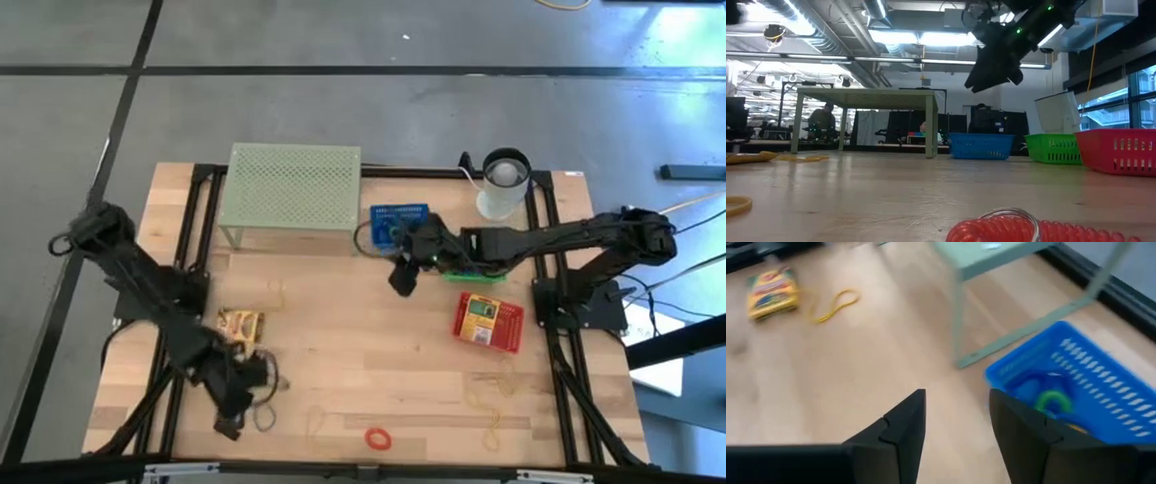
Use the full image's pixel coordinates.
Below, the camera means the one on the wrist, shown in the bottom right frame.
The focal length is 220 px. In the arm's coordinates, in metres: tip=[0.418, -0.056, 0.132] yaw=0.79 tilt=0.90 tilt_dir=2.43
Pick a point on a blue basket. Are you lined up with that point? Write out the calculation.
Blue basket: at (1089, 386)
Spot straight below the gripper: (960, 448)
Gap right in the picture ~ 0.147 m
Gap up in the picture ~ 0.061 m
Picture right, in the arm's axes = (cos(yaw), sin(yaw)) = (cos(0.79), sin(0.79)) = (0.704, 0.710)
Picture up, in the arm's axes = (-sin(yaw), cos(yaw)) = (-0.710, 0.704)
Move = gap right * picture right + gap up * picture up = 0.147 * (0.704, 0.710) + 0.061 * (-0.710, 0.704) = (0.060, 0.147) m
New position = tip + move = (0.418, -0.056) + (0.060, 0.147) = (0.478, 0.091) m
Length of the move = sqrt(0.060**2 + 0.147**2) = 0.159 m
Lined up (within 0.02 m)? 0.159 >= 0.02, so no
